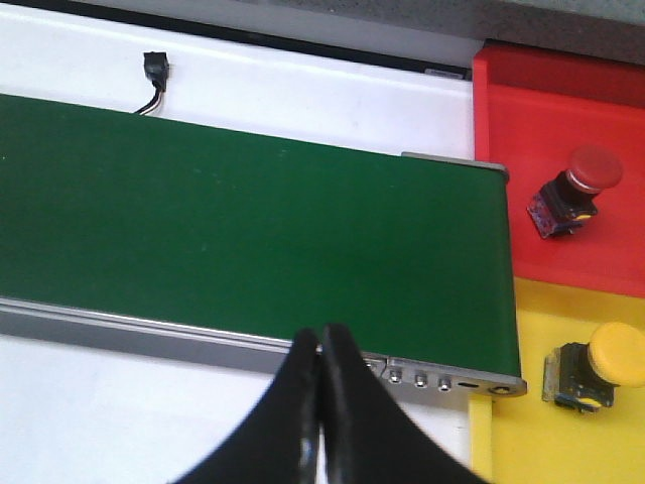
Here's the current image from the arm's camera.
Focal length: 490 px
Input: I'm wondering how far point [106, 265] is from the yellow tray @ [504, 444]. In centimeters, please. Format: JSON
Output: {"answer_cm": 27.5}
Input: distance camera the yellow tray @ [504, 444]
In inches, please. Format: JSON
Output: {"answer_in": 12.8}
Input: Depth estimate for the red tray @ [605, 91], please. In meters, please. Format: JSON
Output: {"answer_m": 0.490}
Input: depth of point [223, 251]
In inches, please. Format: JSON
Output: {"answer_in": 12.1}
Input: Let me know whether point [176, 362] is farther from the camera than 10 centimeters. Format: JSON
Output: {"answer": true}
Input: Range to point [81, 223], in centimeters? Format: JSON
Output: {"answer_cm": 30.9}
